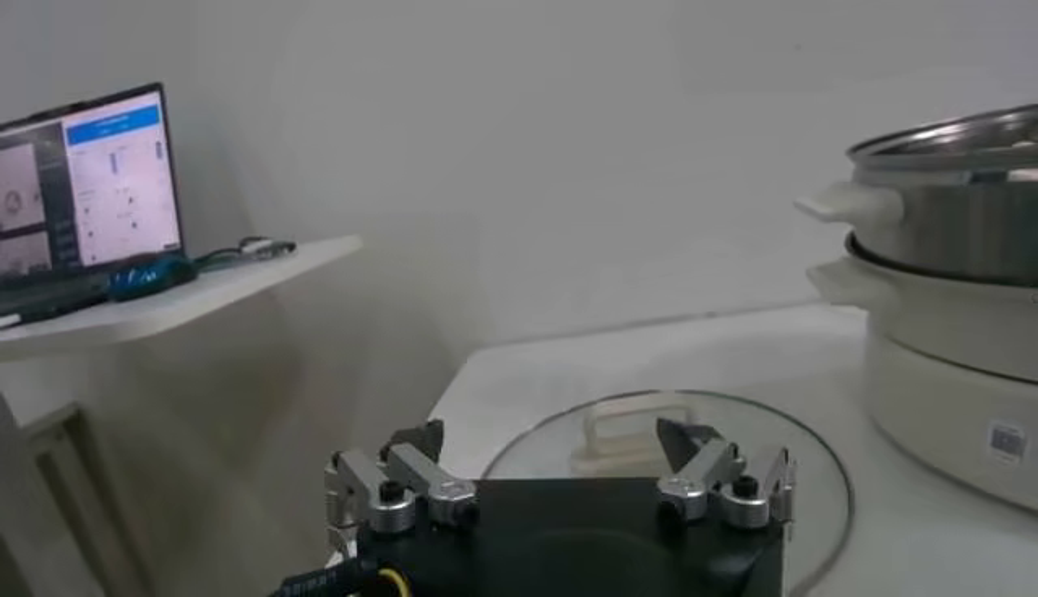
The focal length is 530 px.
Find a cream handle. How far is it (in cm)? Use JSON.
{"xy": [855, 203], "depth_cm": 34.5}
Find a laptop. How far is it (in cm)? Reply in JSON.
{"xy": [88, 180], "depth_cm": 74.1}
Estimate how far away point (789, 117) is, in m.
0.656
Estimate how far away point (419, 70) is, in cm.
71.3
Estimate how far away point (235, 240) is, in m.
0.833
